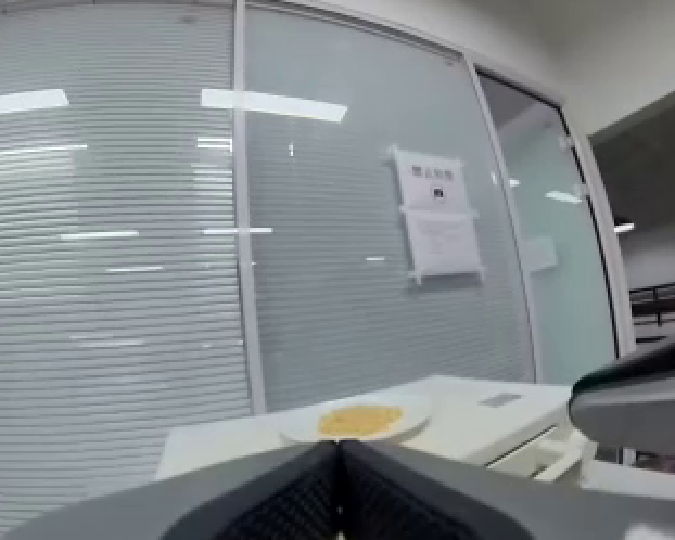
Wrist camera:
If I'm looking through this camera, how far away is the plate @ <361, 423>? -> I'd say 28.4 centimeters.
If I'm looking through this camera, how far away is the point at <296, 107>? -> I'd say 98.5 centimeters.
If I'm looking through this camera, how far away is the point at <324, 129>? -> I'd say 100.7 centimeters.
